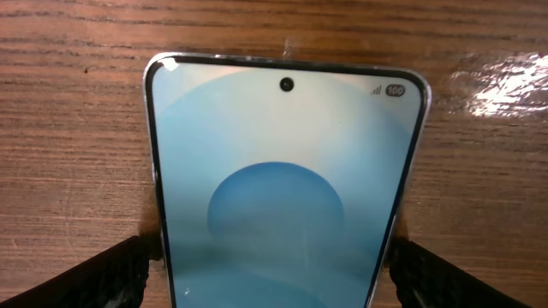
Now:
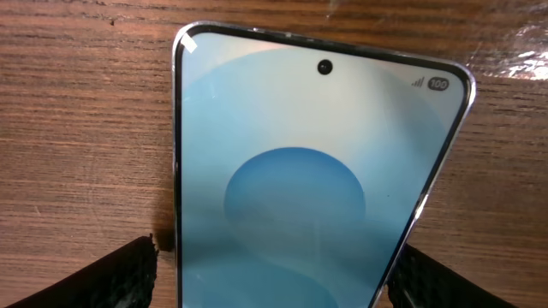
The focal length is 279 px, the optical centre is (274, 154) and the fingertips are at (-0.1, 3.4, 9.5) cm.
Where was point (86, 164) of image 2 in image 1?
[62, 198]
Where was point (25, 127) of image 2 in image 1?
[2, 165]
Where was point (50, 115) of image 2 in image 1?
[27, 153]
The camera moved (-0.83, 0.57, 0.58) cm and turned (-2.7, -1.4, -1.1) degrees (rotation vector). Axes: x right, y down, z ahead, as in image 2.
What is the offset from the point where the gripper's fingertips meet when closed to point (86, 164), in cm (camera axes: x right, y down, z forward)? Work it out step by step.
In image 1: (62, 198)
Lens distortion: small
With the camera's turn undone = (62, 198) rotated by (2.7, 1.4, 1.1) degrees = (73, 180)
Shift in y = 180 - 164 = 16 px
Pixels from centre = 180 - 154 = 26 px
Depth = (focal length * move down - pixels from centre * move ahead) / shift = (279 * 0.57 - 26 * 0.58) / 16 = (159.03 - 15.08) / 16 = 143.95 / 16 = 9.0 cm
Right of the camera = (x - centre x) * depth / focal length = (86 - 274) * 9.0 / 279 = -6.1 cm
Down from the camera = (y - centre y) * depth / focal length = (164 - 154) * 9.0 / 279 = 0.3 cm
Offset = (right, down, depth) - fingertips = (-6.1, 0.3, 9.0) - (-0.1, 3.4, 9.5) = (-6.0, -3.1, -0.5) cm
Between the fingers? no
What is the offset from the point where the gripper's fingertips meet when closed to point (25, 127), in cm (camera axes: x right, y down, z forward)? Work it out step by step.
In image 1: (2, 165)
Lens distortion: small
With the camera's turn undone = (2, 165) rotated by (2.7, 1.4, 1.1) degrees = (15, 147)
Shift in y = 147 - 127 = 20 px
Pixels from centre = 147 - 154 = -7 px
Depth = (focal length * move down - pixels from centre * move ahead) / shift = (279 * 0.57 - (-7) * 0.58) / 20 = (159.03 - (-4.06)) / 20 = 163.09 / 20 = 8.2 cm
Right of the camera = (x - centre x) * depth / focal length = (25 - 274) * 8.2 / 279 = -7.3 cm
Down from the camera = (y - centre y) * depth / focal length = (127 - 154) * 8.2 / 279 = -0.8 cm
Offset = (right, down, depth) - fingertips = (-7.3, -0.8, 8.2) - (-0.1, 3.4, 9.5) = (-7.2, -4.2, -1.3) cm
Between the fingers? no
